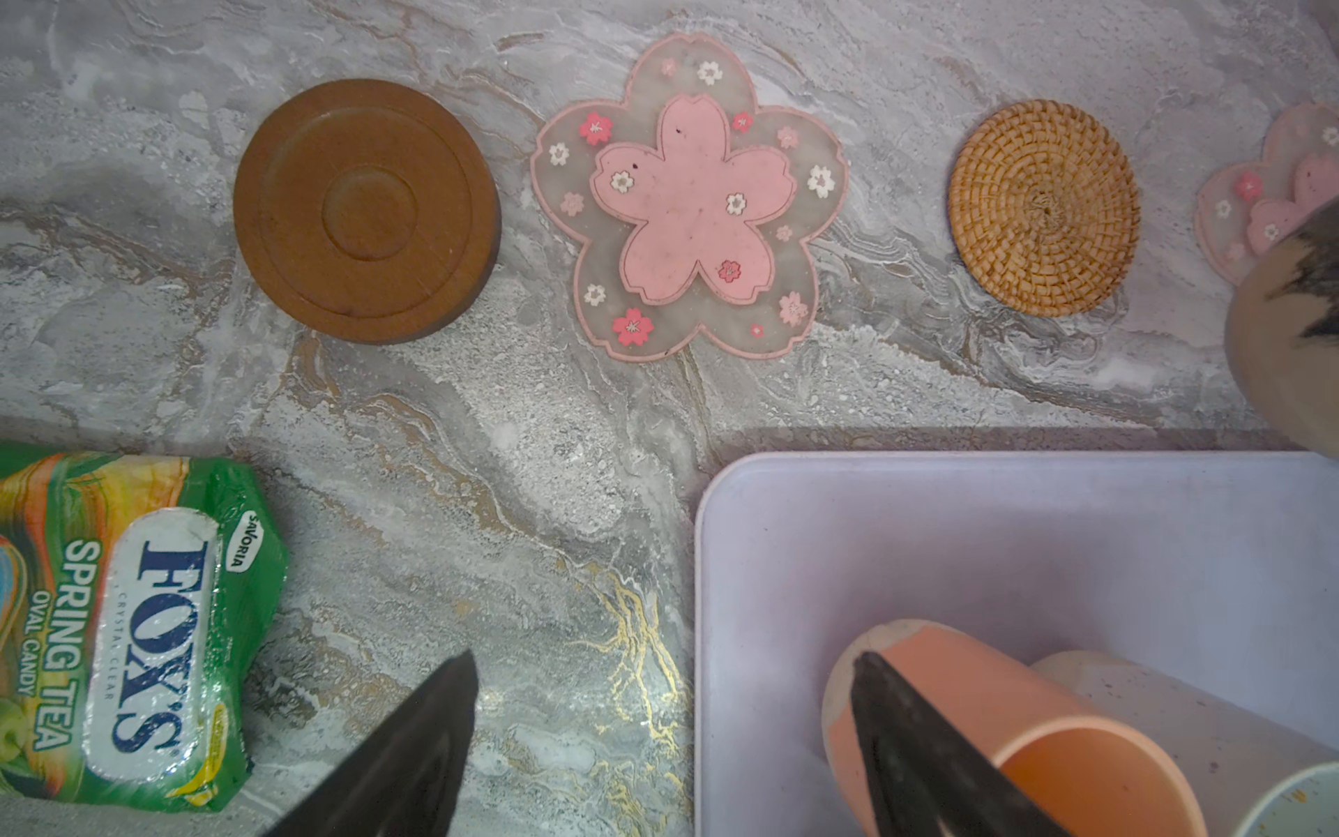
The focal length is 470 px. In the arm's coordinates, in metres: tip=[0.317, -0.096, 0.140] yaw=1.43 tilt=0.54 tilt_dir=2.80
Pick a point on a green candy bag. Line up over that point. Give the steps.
Green candy bag: pixel (141, 550)
Spot straight below the gripper: (632, 541)
Error right in the picture ≈ -0.191 m
Error up in the picture ≈ 0.006 m
Picture right, in the arm's axes = (cos(yaw), sin(yaw)) = (cos(1.43), sin(1.43)) = (0.140, 0.990)
Picture up, in the arm's axes = (-sin(yaw), cos(yaw)) = (-0.990, 0.140)
Move = error right · picture right + error up · picture up = -0.191 · (0.140, 0.990) + 0.006 · (-0.990, 0.140) = (-0.033, -0.188) m
Target = tip + move = (0.317, -0.096) + (-0.033, -0.188) = (0.284, -0.284) m
Length of the move = √((-0.033)² + (-0.188)²) = 0.191 m
Already lined up (within 0.02 m)? 0.191 ≥ 0.02, so no
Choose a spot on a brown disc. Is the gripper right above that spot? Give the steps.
Brown disc: pixel (365, 193)
Spot straight below the gripper: (632, 541)
Error right in the picture ≈ -0.120 m
Error up in the picture ≈ 0.149 m
Picture right, in the arm's axes = (cos(yaw), sin(yaw)) = (cos(1.43), sin(1.43)) = (0.140, 0.990)
Picture up, in the arm's axes = (-sin(yaw), cos(yaw)) = (-0.990, 0.140)
Move = error right · picture right + error up · picture up = -0.120 · (0.140, 0.990) + 0.149 · (-0.990, 0.140) = (-0.164, -0.098) m
Target = tip + move = (0.317, -0.096) + (-0.164, -0.098) = (0.153, -0.194) m
Length of the move = √((-0.164)² + (-0.098)²) = 0.191 m
Lined up (within 0.02 m)? 0.191 ≥ 0.02, so no
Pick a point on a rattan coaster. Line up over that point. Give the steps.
Rattan coaster: pixel (1043, 193)
Spot straight below the gripper: (632, 541)
Error right in the picture ≈ 0.216 m
Error up in the picture ≈ 0.165 m
Picture right, in the arm's axes = (cos(yaw), sin(yaw)) = (cos(1.43), sin(1.43)) = (0.140, 0.990)
Picture up, in the arm's axes = (-sin(yaw), cos(yaw)) = (-0.990, 0.140)
Move = error right · picture right + error up · picture up = 0.216 · (0.140, 0.990) + 0.165 · (-0.990, 0.140) = (-0.133, 0.237) m
Target = tip + move = (0.317, -0.096) + (-0.133, 0.237) = (0.184, 0.141) m
Length of the move = √((-0.133)² + 0.237²) = 0.272 m
Already lined up (within 0.02 m)? 0.272 ≥ 0.02, so no
